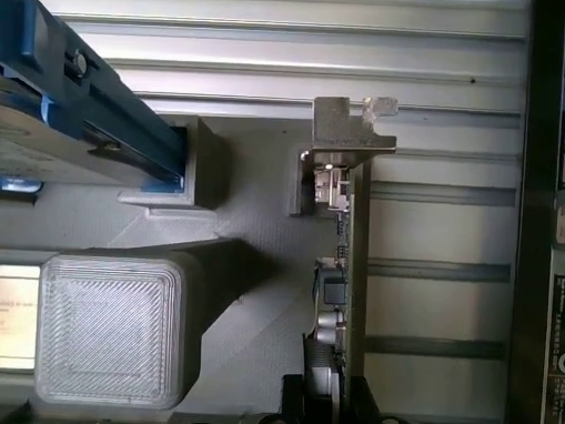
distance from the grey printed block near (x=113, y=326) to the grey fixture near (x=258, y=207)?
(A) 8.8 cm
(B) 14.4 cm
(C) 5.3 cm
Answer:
(B) 14.4 cm
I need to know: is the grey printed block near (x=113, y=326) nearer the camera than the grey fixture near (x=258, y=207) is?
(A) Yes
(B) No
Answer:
(A) Yes
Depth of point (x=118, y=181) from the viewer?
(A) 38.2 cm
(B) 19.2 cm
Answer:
(B) 19.2 cm
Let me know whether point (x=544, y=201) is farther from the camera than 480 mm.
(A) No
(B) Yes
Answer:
(A) No
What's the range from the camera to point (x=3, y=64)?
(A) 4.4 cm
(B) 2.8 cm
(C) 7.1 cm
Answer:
(C) 7.1 cm
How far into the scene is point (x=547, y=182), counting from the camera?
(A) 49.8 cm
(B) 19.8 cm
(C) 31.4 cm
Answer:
(B) 19.8 cm
